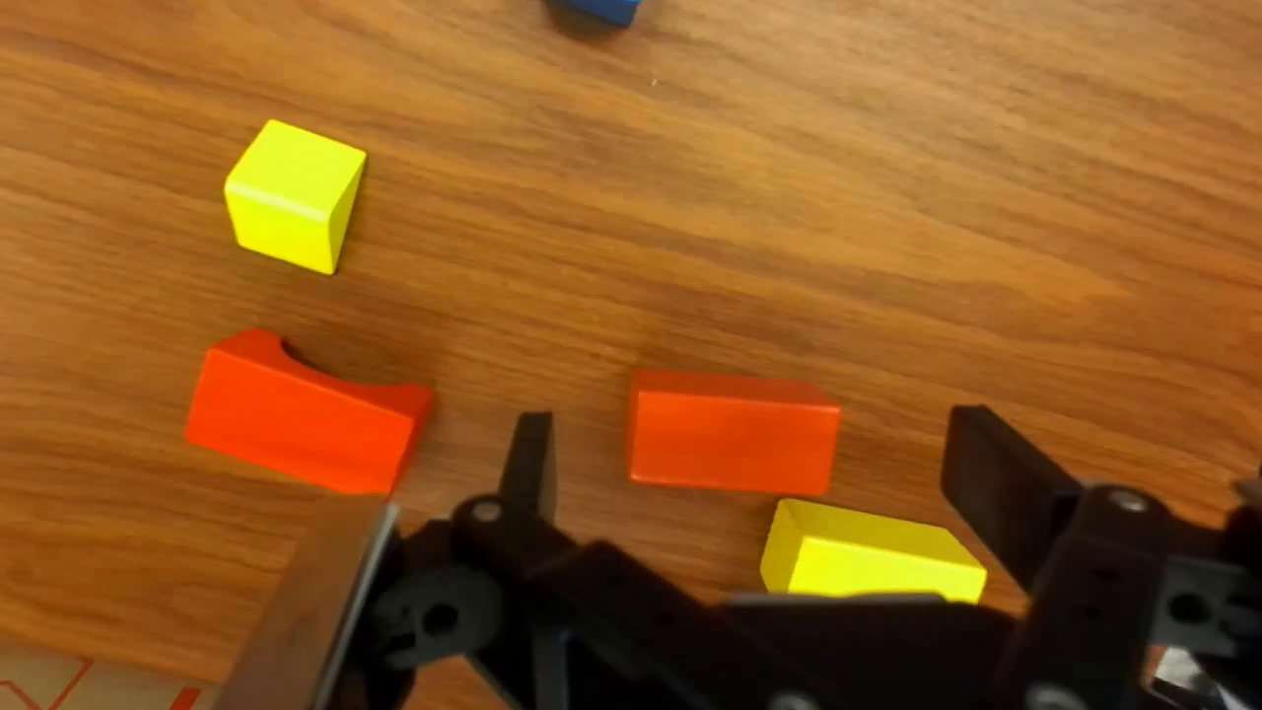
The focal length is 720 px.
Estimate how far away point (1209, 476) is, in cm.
25.5
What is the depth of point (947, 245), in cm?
23.2
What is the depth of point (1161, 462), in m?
0.25
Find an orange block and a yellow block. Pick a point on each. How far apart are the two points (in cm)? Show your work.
Orange block: pixel (733, 439), depth ≈ 21.3 cm
Yellow block: pixel (877, 562), depth ≈ 22.1 cm
Offset across the image ≈ 6.0 cm
Depth offset = 22.1 - 21.3 = 0.8 cm
Total distance = sqrt(offset across the image^2 + depth offset^2) = sqrt(6.0^2 + 0.8^2) = 6.1 cm
